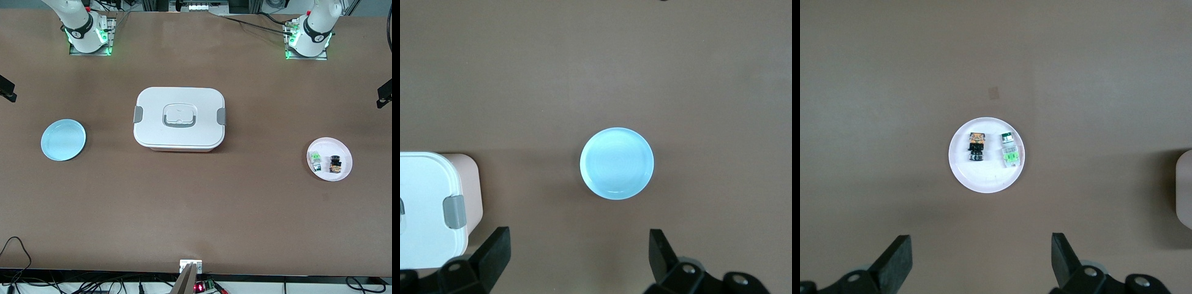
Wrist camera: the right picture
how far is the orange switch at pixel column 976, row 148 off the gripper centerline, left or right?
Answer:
left: 4.1 cm
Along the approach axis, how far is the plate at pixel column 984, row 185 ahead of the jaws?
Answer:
~42.6 cm
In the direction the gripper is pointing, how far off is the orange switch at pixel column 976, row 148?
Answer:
~40.7 cm
